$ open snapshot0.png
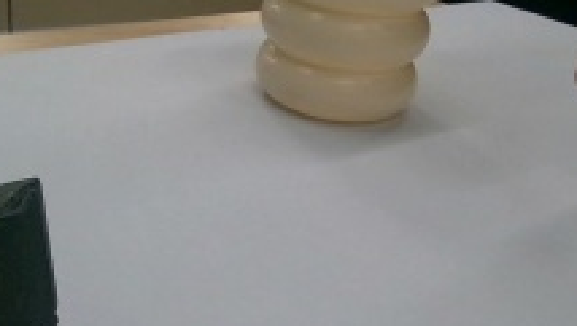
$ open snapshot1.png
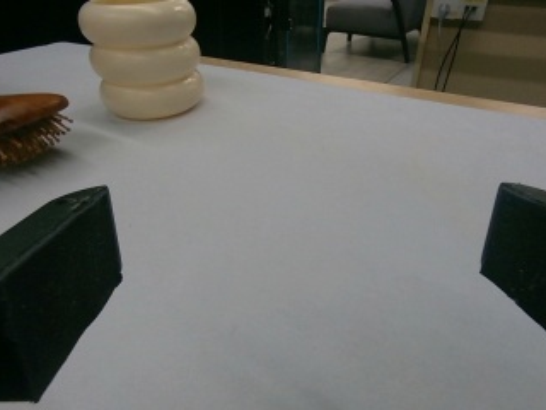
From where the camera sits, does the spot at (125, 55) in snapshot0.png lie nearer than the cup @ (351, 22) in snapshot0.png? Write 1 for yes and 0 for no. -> 0
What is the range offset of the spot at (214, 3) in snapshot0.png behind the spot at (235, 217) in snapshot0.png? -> 155.5 cm.
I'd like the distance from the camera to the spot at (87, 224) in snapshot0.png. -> 23.8 cm.
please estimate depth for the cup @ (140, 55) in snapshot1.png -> 32.2 cm.
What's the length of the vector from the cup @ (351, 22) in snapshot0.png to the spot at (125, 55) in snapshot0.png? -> 17.6 cm.
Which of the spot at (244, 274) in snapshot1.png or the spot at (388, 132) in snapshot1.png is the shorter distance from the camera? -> The spot at (244, 274) in snapshot1.png.
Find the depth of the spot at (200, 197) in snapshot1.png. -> 24.9 cm.
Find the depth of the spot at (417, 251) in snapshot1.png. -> 19.9 cm.
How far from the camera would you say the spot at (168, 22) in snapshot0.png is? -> 54.5 cm.
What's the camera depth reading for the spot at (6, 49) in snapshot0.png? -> 43.6 cm.
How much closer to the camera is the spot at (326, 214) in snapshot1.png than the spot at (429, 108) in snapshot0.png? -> 16.9 cm.
